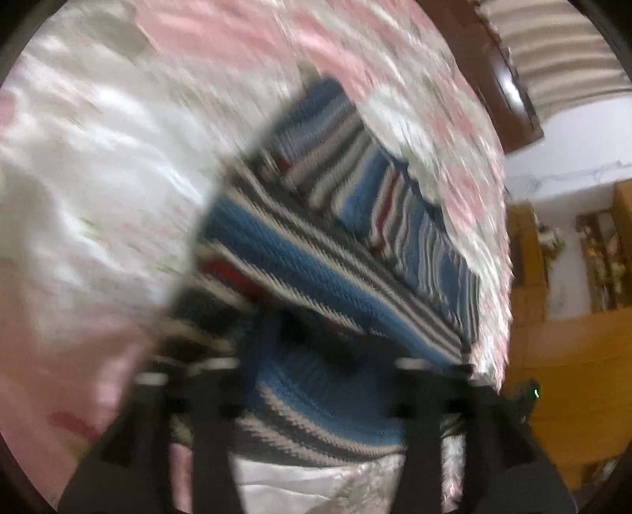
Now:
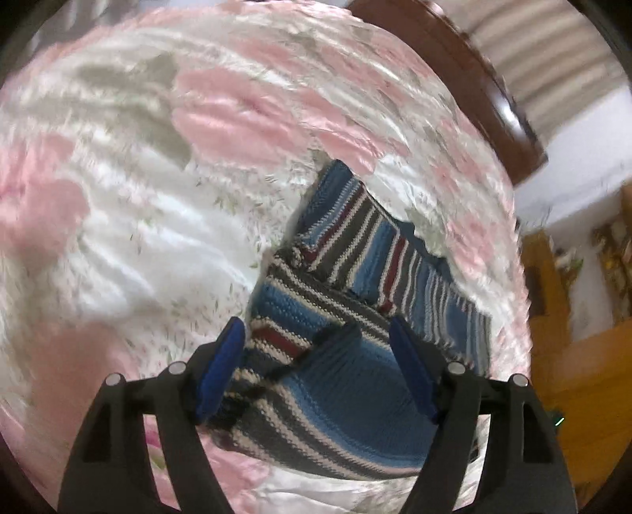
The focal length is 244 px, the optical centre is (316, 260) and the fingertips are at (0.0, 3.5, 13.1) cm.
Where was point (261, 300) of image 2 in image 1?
[213, 220]
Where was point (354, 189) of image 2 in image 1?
[345, 104]
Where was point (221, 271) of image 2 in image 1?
[160, 178]
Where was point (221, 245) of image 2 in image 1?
[167, 146]
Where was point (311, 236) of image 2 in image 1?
[288, 142]
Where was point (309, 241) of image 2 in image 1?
[285, 147]
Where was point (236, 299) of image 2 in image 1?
[175, 216]
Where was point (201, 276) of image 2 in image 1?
[132, 184]
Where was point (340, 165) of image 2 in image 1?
[330, 78]
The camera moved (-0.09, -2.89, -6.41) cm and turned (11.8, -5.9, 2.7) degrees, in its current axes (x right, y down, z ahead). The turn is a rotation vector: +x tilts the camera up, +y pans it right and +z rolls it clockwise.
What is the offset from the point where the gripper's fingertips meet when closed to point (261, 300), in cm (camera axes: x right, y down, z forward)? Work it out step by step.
Match in image 1: (213, 220)
Lens distortion: too large to triangulate
Depth ≈ 20.3 cm
Right of the camera ≈ -4.7 cm
Down from the camera ≈ 3.5 cm
Offset = (right, down, depth) − fingertips = (-4.7, 3.5, 20.3) − (0.0, 3.5, 13.1) = (-4.7, 0.0, 7.2) cm
If I closed now, would that point be between the fingertips? no
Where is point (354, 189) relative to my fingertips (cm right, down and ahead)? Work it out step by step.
Match in image 1: (345, 104)
Lens distortion: too large to triangulate
Depth ≈ 33.8 cm
Right of the camera ≈ 5.4 cm
Down from the camera ≈ -10.1 cm
Offset = (right, down, depth) − fingertips = (5.4, -10.1, 33.8) − (0.0, 3.5, 13.1) = (5.4, -13.6, 20.7) cm
If I closed now, would that point be between the fingertips? no
